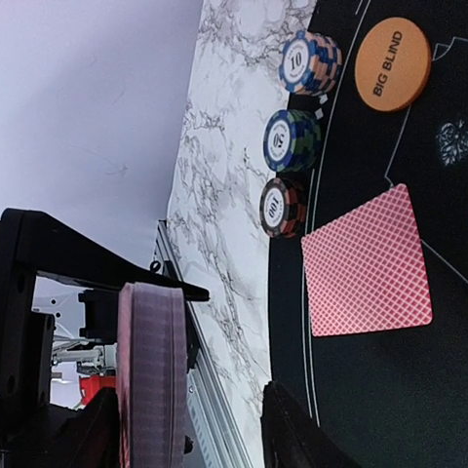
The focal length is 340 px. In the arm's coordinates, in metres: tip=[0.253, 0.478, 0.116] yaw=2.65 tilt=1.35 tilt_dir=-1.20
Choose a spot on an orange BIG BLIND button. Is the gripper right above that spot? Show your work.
Orange BIG BLIND button: pixel (394, 58)
Where the gripper would land: (405, 359)
Error right in the picture ~ 0.029 m (as if seen from straight overhead; perspective puts the point's pixel left of the landing spot)
Error up in the picture ~ 0.135 m
Picture right, in the arm's axes = (cos(yaw), sin(yaw)) = (cos(2.65), sin(2.65)) = (-0.882, 0.472)
Picture up, in the arm's axes = (-sin(yaw), cos(yaw)) = (-0.472, -0.882)
Move = error right * picture right + error up * picture up = 0.029 * (-0.882, 0.472) + 0.135 * (-0.472, -0.882) = (-0.089, -0.105) m
Target = tip + move = (0.253, 0.478) + (-0.089, -0.105) = (0.164, 0.373) m
Distance to move = sqrt((-0.089)**2 + (-0.105)**2) = 0.138 m
Lined up (within 0.02 m)? 0.138 >= 0.02, so no
